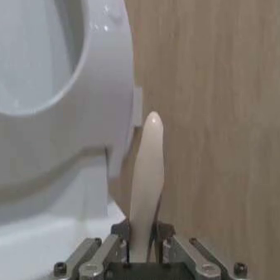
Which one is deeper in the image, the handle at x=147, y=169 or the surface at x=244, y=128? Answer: It's the surface at x=244, y=128.
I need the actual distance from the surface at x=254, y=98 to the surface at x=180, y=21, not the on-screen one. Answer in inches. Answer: Roughly 10 inches in a straight line.
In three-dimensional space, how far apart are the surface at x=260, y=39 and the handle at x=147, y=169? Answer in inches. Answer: 21 inches or so.
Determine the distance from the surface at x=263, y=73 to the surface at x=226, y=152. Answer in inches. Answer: approx 6 inches
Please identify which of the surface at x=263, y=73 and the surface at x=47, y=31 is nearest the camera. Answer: Looks like the surface at x=47, y=31.
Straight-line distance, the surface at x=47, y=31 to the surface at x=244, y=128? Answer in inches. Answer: That's roughly 18 inches.
